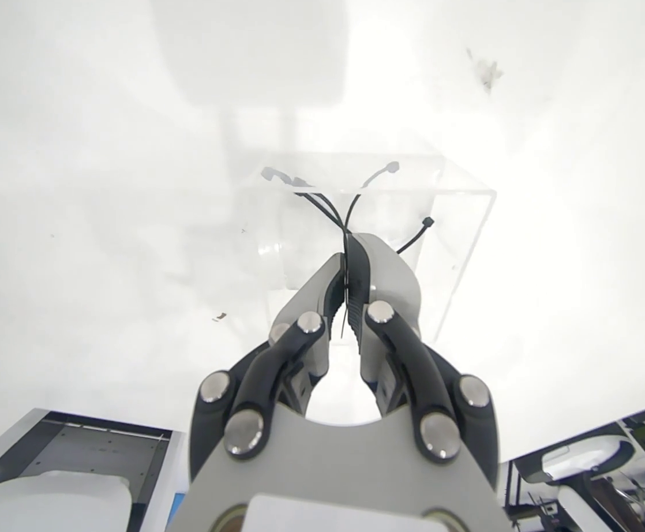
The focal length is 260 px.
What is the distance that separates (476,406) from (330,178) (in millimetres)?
108

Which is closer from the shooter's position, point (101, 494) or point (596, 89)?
point (596, 89)

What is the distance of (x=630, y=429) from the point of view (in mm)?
1606

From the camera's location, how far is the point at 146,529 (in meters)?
0.350

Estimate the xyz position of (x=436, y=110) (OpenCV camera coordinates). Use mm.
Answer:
(52, -70, 107)

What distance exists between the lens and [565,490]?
67.83 inches

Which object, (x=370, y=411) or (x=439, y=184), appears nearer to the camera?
(x=439, y=184)

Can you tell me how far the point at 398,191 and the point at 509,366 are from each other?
0.746ft

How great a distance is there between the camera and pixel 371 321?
8.4 cm

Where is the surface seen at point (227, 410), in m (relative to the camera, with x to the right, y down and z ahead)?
(-0.024, 0.037, 0.071)

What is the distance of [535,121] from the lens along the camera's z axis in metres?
0.109

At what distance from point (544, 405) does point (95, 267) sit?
449 mm

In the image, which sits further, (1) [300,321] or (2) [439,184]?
(2) [439,184]

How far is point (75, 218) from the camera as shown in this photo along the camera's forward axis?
5.62 inches

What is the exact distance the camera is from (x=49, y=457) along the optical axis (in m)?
0.504

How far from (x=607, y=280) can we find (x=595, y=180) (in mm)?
94

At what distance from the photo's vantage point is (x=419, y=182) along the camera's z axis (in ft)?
0.422

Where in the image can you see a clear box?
(467, 219)
